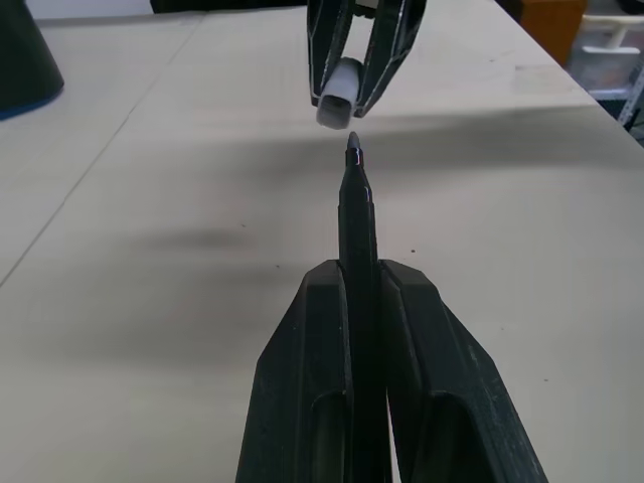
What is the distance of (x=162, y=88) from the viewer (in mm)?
388

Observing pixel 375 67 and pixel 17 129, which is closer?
pixel 375 67

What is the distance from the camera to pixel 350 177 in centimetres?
10.1

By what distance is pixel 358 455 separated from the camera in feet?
0.236

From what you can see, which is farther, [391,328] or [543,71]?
[543,71]

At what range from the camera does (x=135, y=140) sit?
1.036ft

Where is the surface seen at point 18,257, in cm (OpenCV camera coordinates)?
(-17.7, 0.8, 22.9)

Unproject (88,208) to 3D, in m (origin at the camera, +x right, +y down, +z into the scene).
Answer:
(-0.152, -0.022, 0.256)

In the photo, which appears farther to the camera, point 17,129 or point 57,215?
point 17,129

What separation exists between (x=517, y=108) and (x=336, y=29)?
250 millimetres

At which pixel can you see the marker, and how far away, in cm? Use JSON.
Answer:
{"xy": [357, 211], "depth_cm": 9.7}

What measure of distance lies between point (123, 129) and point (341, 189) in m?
0.300

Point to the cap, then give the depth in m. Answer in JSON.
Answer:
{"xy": [338, 94], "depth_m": 0.109}

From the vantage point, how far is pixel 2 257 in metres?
0.230

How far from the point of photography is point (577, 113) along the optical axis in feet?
1.001

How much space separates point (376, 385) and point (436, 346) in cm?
1.8

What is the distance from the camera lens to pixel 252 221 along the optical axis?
23.1 cm

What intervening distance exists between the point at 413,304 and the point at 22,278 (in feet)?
0.763

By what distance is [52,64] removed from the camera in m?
0.389
